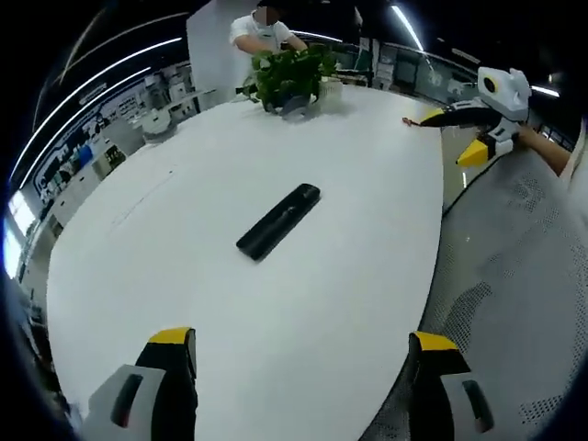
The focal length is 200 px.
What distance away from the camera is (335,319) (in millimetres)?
189

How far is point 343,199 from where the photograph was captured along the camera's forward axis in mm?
298

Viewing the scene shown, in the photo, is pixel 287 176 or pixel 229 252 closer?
pixel 229 252

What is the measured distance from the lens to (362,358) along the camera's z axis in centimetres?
16.1

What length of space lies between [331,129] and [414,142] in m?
0.253

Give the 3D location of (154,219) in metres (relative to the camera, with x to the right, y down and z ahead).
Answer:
(-0.292, -0.036, 0.294)

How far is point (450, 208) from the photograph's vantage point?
10.99 inches

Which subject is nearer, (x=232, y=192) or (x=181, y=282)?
(x=181, y=282)

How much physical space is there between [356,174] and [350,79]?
5.633 ft

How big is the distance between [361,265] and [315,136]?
374mm

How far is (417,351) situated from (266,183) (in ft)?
1.069

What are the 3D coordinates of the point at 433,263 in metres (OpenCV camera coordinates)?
(0.175, 0.035, 0.222)

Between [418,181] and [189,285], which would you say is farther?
[418,181]

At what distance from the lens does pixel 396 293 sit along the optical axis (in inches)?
7.96

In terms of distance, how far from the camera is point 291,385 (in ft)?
0.485

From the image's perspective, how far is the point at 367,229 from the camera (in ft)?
0.857

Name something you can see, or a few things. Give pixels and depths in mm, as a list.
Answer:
- white table (184, 275): 224 mm
- potted plant (290, 77): 505 mm
- remote (278, 220): 258 mm

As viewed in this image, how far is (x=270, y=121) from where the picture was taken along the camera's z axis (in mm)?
546
